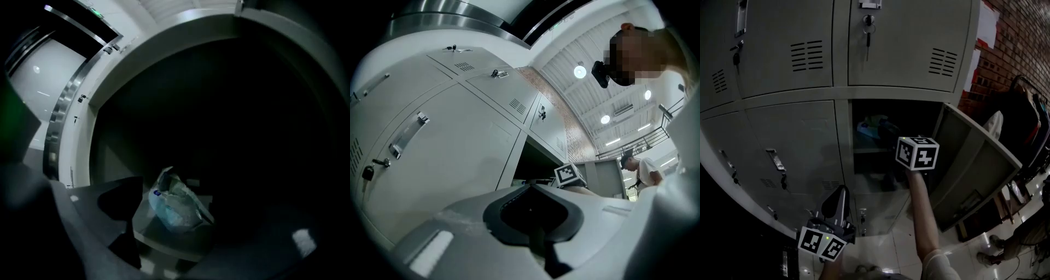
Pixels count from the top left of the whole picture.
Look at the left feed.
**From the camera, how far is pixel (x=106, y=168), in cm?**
13.3 cm.

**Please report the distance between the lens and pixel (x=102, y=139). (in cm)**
13.9 cm.

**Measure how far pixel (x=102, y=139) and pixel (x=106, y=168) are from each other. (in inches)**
2.4 in.

